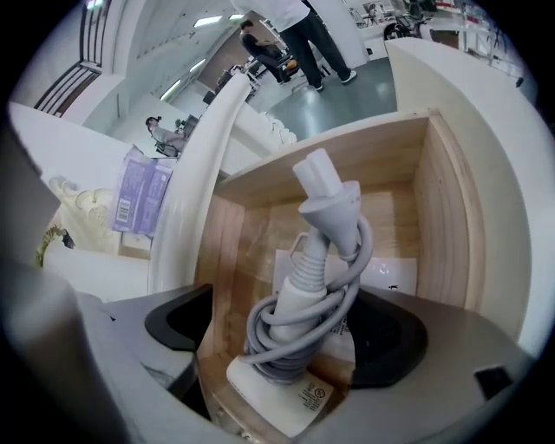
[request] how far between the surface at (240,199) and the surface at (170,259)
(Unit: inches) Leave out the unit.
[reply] 5.9
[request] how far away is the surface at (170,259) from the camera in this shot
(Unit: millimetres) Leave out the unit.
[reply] 70
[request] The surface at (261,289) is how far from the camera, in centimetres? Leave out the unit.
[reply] 17.4
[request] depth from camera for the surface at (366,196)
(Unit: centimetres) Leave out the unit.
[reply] 12.2
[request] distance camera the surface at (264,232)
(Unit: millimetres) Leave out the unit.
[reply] 201
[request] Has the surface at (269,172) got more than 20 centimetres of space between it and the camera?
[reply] no
